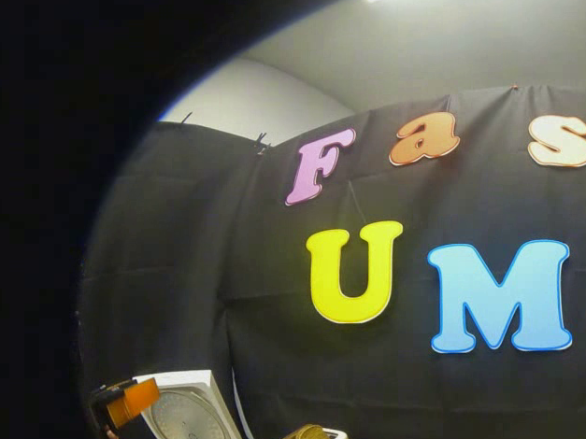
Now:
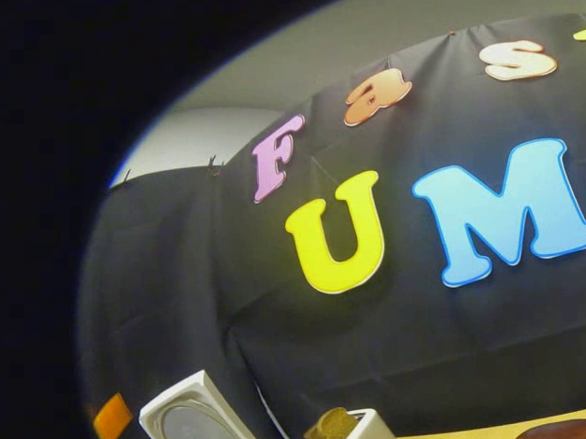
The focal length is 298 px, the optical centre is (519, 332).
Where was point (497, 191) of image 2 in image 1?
[498, 281]
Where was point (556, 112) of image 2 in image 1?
[574, 211]
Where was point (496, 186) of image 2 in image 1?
[499, 275]
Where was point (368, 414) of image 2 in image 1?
[340, 435]
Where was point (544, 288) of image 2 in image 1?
[513, 373]
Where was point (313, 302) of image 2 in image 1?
[312, 320]
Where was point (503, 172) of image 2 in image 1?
[509, 264]
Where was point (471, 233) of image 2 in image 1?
[466, 311]
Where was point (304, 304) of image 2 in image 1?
[302, 320]
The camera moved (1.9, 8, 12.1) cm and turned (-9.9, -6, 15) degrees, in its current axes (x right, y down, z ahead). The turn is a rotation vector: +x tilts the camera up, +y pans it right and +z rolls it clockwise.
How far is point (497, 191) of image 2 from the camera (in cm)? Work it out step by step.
In image 1: (498, 281)
Lens distortion: too large to triangulate
Depth: about 56.7 cm
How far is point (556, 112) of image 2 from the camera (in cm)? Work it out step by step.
In image 1: (574, 211)
Lens distortion: too large to triangulate
Depth: about 49.7 cm
